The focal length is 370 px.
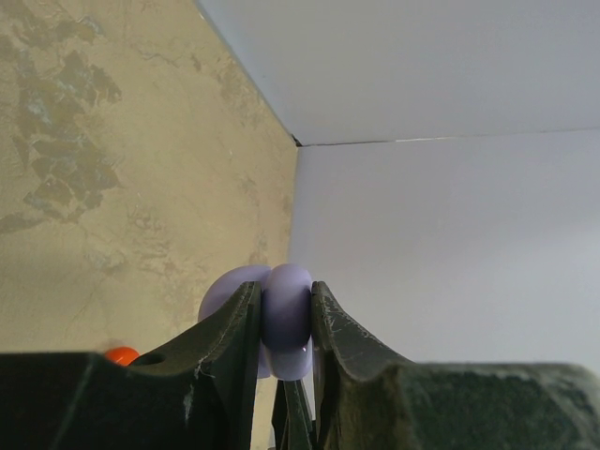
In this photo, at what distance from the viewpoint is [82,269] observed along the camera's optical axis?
0.318 m

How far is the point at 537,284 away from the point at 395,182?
0.342 m

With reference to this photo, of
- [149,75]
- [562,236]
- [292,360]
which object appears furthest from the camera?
[562,236]

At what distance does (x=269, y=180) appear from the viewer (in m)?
0.707

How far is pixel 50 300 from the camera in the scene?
29.0 cm

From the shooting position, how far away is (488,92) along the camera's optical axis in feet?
2.113

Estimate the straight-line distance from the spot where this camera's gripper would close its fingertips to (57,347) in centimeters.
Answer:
25.6

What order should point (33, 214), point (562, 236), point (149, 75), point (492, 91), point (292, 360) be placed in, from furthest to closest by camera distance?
point (562, 236)
point (492, 91)
point (149, 75)
point (33, 214)
point (292, 360)

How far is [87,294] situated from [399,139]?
0.703m

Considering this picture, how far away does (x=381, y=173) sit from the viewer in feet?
2.712

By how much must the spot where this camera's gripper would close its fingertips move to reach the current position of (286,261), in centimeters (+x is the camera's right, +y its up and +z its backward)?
(-3.2, -4.7, -65.1)

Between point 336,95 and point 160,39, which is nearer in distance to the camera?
point 160,39

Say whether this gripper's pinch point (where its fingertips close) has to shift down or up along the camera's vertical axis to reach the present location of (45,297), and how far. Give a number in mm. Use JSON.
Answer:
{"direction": "down", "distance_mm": 30}

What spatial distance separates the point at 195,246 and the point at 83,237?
168mm

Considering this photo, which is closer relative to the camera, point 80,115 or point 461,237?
point 80,115

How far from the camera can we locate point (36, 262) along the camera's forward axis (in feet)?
0.914

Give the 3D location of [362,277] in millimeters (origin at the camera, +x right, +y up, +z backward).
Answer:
(122, -105, -773)

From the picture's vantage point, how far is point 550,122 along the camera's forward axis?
71.7cm

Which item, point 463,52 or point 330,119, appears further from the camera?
point 330,119

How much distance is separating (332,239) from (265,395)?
0.346 meters

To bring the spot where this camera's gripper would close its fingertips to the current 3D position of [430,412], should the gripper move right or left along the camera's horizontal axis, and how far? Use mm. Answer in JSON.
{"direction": "right", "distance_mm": 19}

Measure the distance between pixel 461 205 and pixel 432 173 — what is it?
9.4 centimetres

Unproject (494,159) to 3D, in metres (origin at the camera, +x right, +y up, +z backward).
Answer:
(0.400, 0.144, -0.763)

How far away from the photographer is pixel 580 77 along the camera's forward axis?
0.589 meters

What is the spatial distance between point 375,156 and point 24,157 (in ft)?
2.274

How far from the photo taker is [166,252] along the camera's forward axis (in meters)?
0.422

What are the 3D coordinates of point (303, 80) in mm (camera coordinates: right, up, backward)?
(-3, 266, -652)
